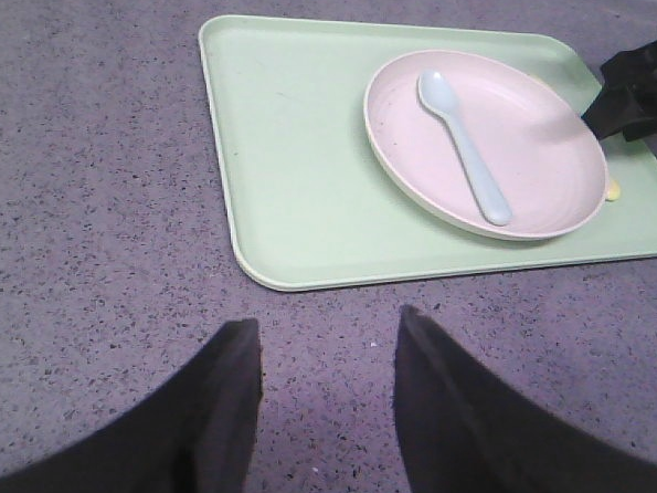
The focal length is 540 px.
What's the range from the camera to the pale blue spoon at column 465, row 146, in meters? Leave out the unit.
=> 0.424
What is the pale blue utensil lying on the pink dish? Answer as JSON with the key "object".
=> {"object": "spoon"}
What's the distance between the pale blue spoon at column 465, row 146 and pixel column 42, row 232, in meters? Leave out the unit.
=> 0.302
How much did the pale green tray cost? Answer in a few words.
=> Can't tell from the photo
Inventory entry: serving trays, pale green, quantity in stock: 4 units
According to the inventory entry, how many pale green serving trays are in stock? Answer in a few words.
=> 4 units
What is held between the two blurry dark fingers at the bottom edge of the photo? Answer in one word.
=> Nothing
